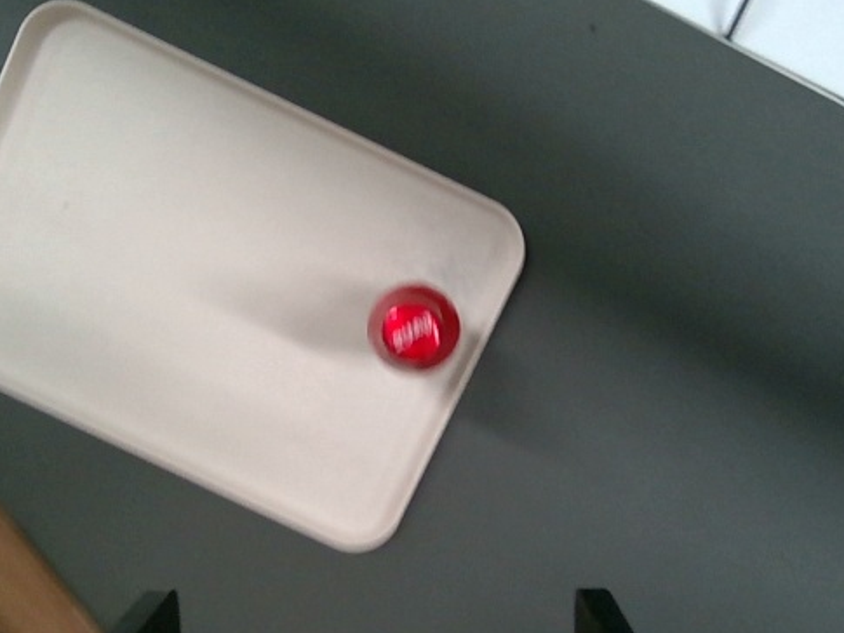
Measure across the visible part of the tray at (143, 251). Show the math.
True size ≈ 27.1 cm
Edge pixels: (129, 450), (291, 105)
Size in the image = √((291 − 129)² + (450 − 105)²) = 381 px
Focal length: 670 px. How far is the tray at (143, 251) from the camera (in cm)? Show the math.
Distance from the camera = focal length × true size / size in the image = 670 × 27.1 / 381 = 47.7 cm
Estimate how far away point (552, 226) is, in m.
0.474
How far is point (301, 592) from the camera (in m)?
0.495
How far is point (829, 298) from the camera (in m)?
0.480
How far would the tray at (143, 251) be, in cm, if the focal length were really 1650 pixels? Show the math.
Distance from the camera = focal length × true size / size in the image = 1650 × 27.1 / 381 = 117.4 cm
